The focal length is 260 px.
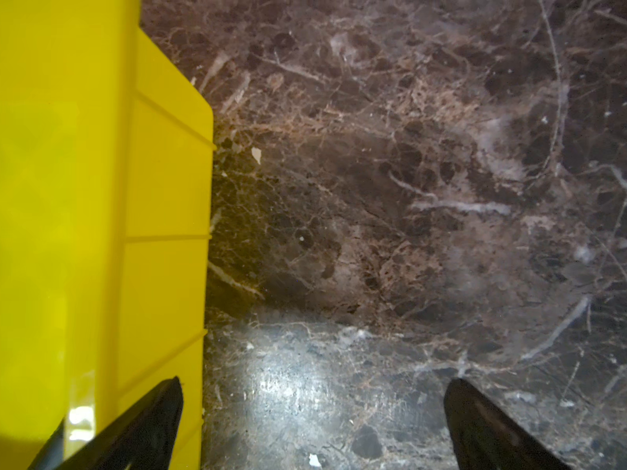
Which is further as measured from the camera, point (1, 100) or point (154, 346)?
point (1, 100)

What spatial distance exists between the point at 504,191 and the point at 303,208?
97mm

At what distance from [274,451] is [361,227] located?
0.397 feet

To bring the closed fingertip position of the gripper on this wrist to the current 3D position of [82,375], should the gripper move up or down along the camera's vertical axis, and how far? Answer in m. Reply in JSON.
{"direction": "up", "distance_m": 0.017}

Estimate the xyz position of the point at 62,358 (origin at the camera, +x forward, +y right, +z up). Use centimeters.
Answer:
(14.2, -13.8, -6.3)

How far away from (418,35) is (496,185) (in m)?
0.08

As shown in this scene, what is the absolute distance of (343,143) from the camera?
0.436 feet

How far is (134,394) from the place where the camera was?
0.279ft

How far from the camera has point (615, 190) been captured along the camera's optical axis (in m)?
0.12

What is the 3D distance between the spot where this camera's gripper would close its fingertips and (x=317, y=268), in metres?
0.06

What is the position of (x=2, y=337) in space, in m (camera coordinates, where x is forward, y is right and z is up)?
(0.143, -0.174, -0.053)

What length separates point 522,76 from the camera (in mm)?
126

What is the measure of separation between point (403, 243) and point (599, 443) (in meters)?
0.13

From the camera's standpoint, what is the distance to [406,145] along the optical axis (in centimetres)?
13.1

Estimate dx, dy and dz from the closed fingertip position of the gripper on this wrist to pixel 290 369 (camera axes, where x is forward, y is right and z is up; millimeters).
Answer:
(44, -10, -13)

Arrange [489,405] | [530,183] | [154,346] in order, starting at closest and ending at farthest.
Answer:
[489,405]
[154,346]
[530,183]

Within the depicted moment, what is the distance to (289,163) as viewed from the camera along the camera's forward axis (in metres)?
0.14

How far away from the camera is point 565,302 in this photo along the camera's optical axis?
0.13 m

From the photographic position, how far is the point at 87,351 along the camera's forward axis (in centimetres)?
7.1

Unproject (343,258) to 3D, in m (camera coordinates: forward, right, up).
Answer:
(0.134, 0.015, -0.012)

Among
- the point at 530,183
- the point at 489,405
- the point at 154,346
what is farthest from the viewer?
the point at 530,183

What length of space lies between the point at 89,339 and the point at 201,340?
64 millimetres

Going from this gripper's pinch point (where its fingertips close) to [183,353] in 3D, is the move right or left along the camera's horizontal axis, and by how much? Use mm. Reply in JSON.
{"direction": "left", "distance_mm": 55}

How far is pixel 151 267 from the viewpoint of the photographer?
0.09 m

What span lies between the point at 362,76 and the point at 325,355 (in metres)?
0.13

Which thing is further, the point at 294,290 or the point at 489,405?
the point at 294,290

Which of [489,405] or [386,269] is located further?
[386,269]
